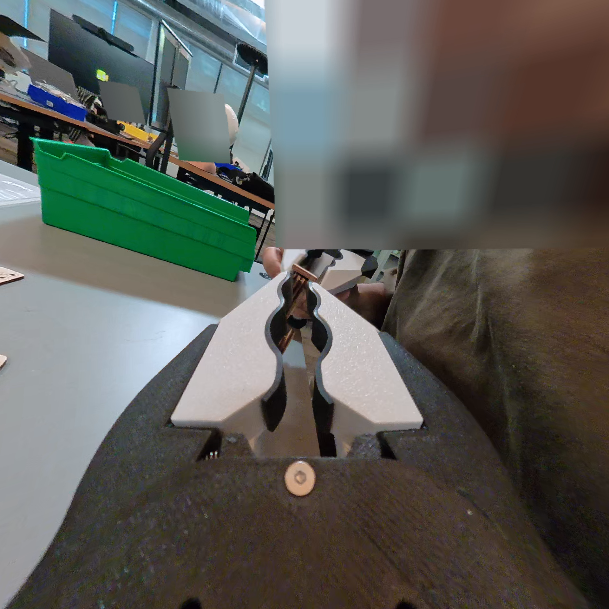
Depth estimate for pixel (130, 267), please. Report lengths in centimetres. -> Roughly 34.6 cm
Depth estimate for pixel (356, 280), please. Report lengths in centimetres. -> Roughly 20.8 cm
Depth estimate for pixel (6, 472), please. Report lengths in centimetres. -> Roughly 12.3 cm
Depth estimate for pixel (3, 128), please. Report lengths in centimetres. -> Roughly 318.7 cm
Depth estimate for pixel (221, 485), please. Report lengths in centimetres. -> Roughly 4.9 cm
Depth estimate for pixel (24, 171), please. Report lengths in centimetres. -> Roughly 48.7 cm
